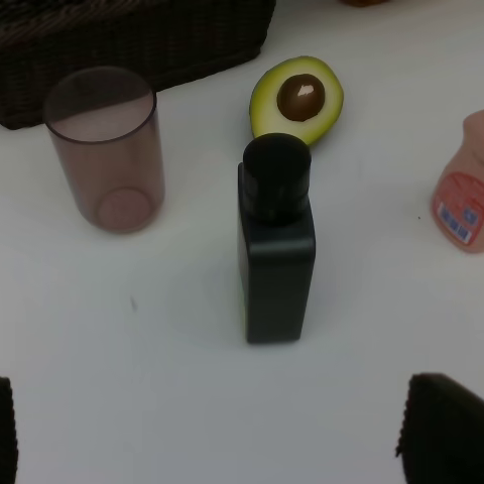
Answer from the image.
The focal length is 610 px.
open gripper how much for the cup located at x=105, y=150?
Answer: Approximately 6.4 cm
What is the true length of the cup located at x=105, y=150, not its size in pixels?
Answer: Approximately 11.1 cm
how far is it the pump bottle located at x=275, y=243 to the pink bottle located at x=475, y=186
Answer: Approximately 16.0 cm
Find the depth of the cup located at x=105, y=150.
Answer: Approximately 34.7 cm
